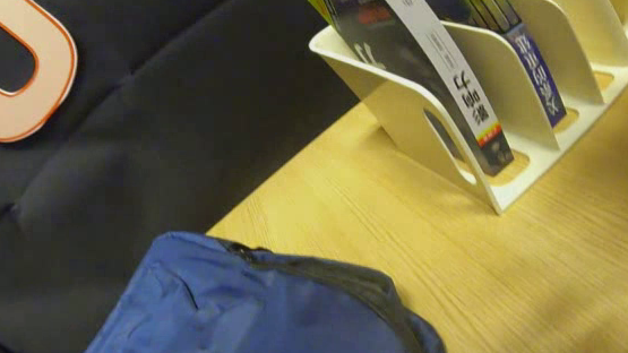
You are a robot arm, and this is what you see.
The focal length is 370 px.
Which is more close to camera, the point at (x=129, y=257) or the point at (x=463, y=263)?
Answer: The point at (x=463, y=263)
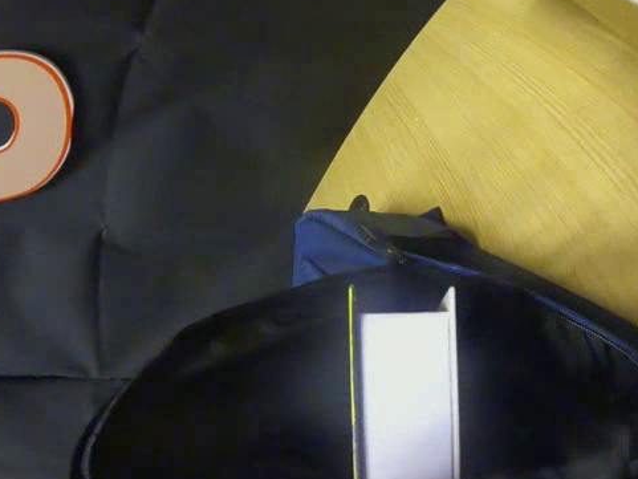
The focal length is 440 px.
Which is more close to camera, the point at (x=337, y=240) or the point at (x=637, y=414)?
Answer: The point at (x=637, y=414)
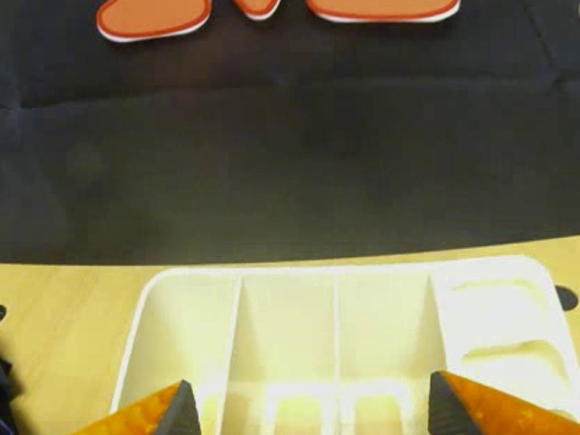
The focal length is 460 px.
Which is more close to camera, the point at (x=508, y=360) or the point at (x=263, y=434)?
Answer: The point at (x=508, y=360)
